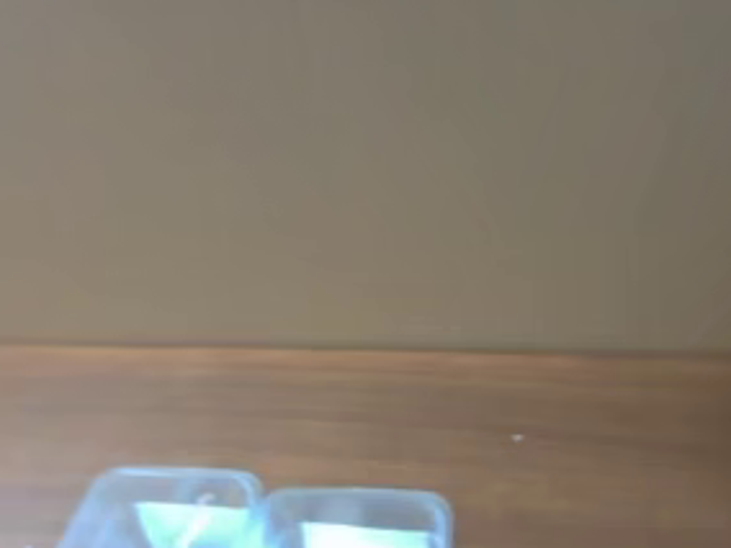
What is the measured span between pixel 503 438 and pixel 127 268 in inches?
15.71

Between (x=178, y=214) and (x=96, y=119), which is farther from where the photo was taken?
(x=178, y=214)

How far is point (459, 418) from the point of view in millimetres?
752

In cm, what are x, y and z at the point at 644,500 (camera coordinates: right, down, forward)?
(21.2, 17.0, 65.5)

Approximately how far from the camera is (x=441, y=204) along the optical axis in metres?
0.717

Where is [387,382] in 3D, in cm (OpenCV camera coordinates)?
(2.0, 10.0, 80.2)

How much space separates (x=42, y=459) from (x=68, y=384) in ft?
0.329

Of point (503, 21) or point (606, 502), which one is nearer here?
point (503, 21)

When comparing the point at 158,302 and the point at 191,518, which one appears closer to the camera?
the point at 191,518

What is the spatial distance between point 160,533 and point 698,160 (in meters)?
0.503

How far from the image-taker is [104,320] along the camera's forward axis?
2.920ft

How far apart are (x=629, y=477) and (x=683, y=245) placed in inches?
7.58

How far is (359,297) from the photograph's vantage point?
80.3 centimetres

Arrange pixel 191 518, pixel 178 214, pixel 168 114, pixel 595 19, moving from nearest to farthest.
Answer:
pixel 595 19 < pixel 191 518 < pixel 168 114 < pixel 178 214

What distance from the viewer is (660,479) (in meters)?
0.667

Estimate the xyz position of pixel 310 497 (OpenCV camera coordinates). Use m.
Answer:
(-0.038, 0.152, 0.585)

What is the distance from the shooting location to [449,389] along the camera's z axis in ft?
2.559

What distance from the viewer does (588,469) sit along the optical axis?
0.685 meters

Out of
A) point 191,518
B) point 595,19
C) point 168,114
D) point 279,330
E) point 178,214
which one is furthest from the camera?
point 279,330

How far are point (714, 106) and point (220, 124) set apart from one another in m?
0.394

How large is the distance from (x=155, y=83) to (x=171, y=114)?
0.031 metres

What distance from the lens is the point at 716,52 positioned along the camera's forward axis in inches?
23.15

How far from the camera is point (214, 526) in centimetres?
64.2
